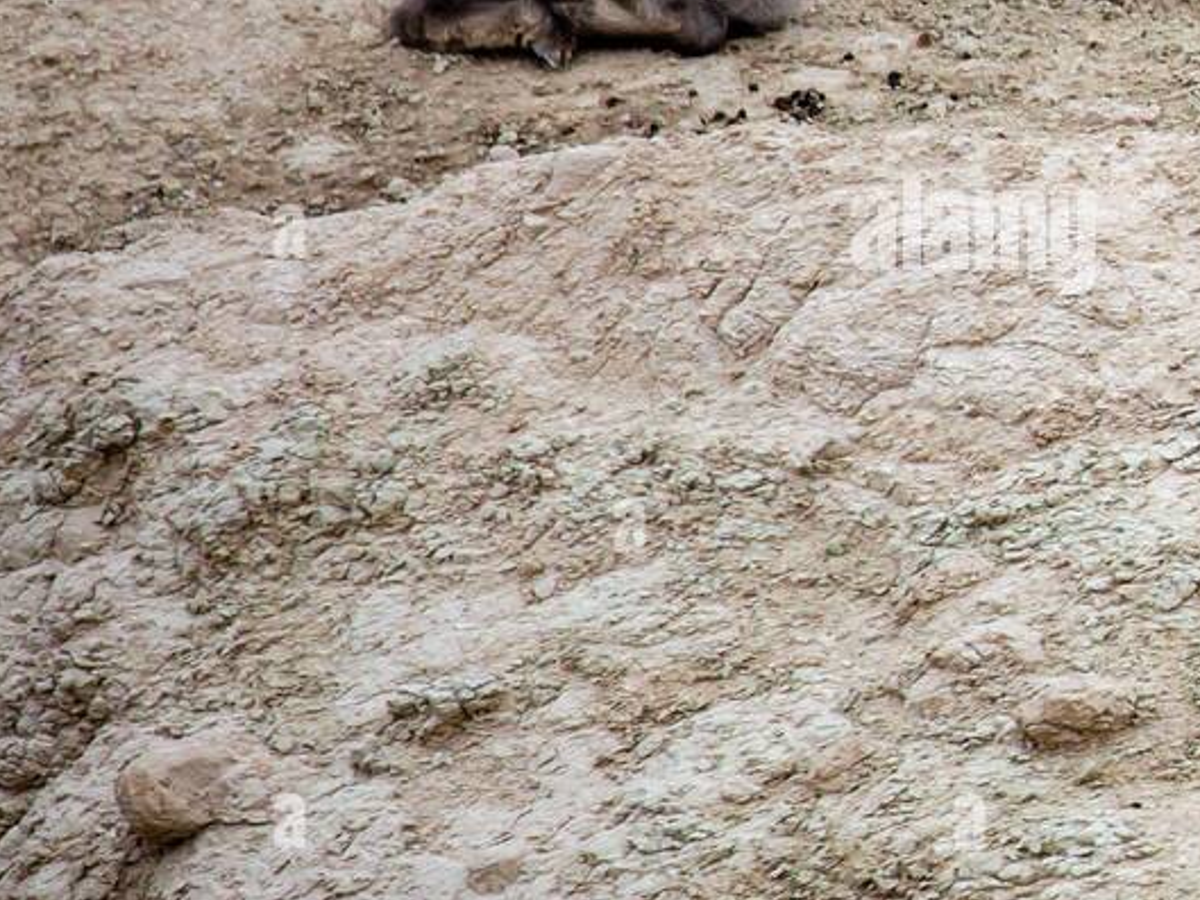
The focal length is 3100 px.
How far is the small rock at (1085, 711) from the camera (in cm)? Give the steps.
Endpoints: (1015, 728), (1139, 699)
Real size ≈ 27.1 cm
Size in the image = √((1139 - 1015)² + (728 - 699)²) = 127 px
Depth = focal length × real size / size in the image = 3100 × 27.1 / 127 = 661.5 cm
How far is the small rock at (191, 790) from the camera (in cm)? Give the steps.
Endpoints: (120, 814), (266, 756)
Real size ≈ 36.3 cm
Size in the image = √((266 - 120)² + (814 - 756)²) = 157 px
Depth = focal length × real size / size in the image = 3100 × 36.3 / 157 = 716.8 cm
